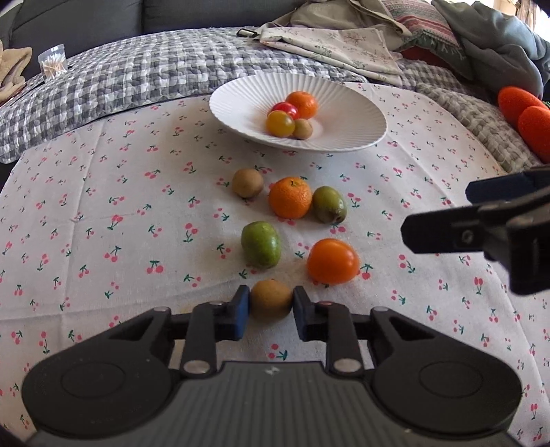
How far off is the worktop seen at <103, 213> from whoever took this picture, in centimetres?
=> Estimated at 21.1 centimetres.
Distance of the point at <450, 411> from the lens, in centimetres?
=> Estimated at 3.5 centimetres.
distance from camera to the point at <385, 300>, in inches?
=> Around 7.0 inches.
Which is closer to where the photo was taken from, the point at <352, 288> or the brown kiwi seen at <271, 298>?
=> The brown kiwi seen at <271, 298> is closest.
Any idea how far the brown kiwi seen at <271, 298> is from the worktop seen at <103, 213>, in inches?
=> Straight line: 7.3 inches.
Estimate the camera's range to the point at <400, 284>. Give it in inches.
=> About 7.3 inches.
